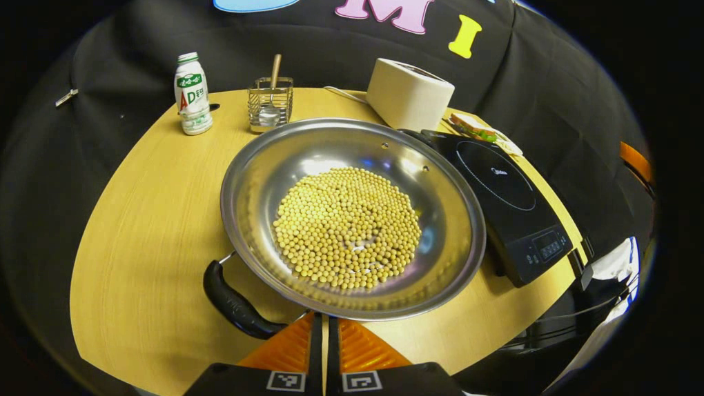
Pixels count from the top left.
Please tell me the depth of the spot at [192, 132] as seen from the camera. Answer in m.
0.336 m.
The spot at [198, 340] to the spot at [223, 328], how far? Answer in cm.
3.1 cm.
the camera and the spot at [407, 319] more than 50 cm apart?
No.
